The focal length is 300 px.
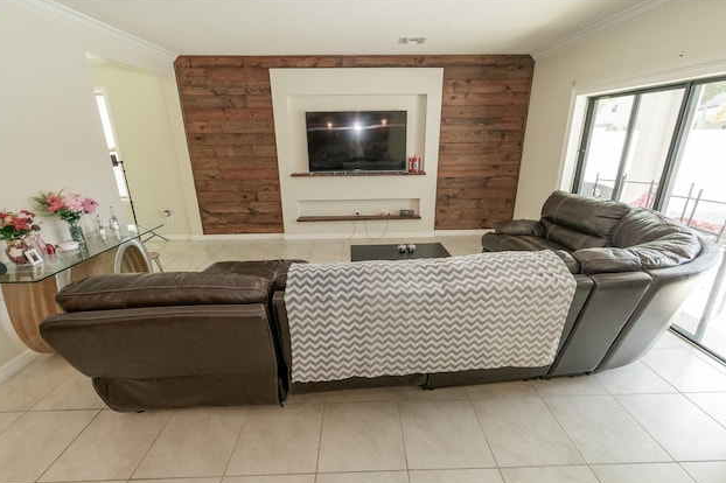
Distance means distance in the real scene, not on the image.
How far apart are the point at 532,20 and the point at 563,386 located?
3035 millimetres

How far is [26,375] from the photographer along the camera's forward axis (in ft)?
6.29

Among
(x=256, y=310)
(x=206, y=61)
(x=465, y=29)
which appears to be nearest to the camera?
(x=256, y=310)

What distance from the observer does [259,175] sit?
13.7 ft

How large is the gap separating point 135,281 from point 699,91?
12.2 ft

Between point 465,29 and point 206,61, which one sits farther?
point 206,61

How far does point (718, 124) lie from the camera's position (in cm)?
212

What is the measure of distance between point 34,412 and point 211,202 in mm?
3072

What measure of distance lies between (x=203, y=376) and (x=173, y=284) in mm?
500

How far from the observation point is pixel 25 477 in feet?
4.31

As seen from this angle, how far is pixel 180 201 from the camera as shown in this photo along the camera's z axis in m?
4.32

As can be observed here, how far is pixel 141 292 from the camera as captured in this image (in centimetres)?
124

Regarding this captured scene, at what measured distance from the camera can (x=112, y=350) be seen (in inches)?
49.9

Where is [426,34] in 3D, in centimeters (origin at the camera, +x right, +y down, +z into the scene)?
(64, -211, 304)

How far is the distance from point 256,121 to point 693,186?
14.7 feet

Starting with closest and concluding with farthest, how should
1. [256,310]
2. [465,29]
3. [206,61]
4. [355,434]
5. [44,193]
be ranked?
[256,310], [355,434], [44,193], [465,29], [206,61]

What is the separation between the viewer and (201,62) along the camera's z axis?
3729 mm

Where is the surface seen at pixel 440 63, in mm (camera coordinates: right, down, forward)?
(986, -2270, 3808)

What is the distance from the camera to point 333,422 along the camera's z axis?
1545 mm

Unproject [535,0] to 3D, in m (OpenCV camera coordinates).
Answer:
(1.33, -1.86, 2.31)

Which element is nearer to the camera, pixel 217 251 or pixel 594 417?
pixel 594 417

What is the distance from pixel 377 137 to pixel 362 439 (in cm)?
351
